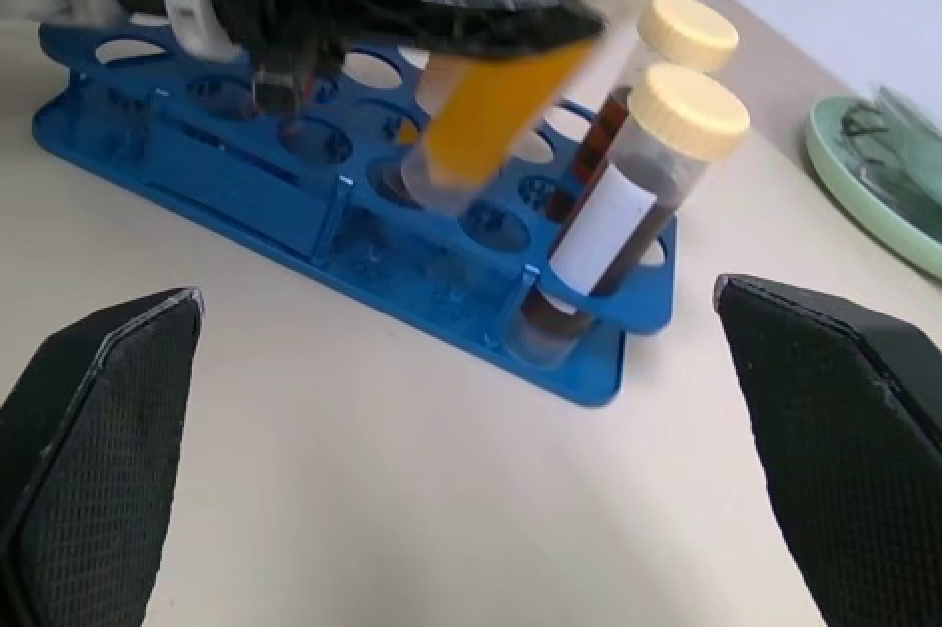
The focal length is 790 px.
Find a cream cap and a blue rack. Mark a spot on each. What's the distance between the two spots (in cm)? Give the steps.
Cream cap: pixel (685, 108), depth: about 21.4 cm
Blue rack: pixel (300, 188), depth: about 27.0 cm
Gap across the image: about 11.2 cm
Depth gap = 27.0 - 21.4 = 5.6 cm
Distance = sqrt(gap across the image^2 + depth gap^2) = sqrt(11.2^2 + 5.6^2) = 12.5 cm
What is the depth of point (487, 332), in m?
0.287
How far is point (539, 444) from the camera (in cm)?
27.4
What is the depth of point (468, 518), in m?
0.243
